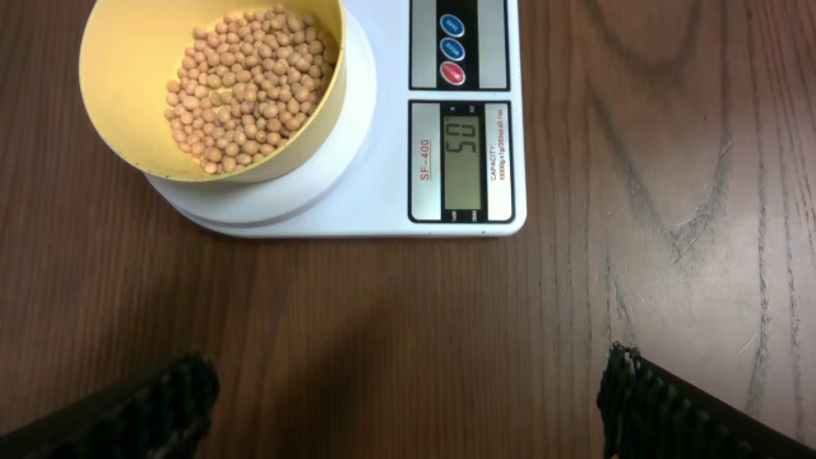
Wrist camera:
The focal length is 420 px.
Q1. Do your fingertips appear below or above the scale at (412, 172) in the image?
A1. Below.

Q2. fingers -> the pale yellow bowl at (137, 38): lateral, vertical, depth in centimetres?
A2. 13 centimetres left, then 7 centimetres up, then 14 centimetres forward.

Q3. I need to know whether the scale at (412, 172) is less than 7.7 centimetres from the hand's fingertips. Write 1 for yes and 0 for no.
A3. 0

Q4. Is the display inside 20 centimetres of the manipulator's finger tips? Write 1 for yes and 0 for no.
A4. 1

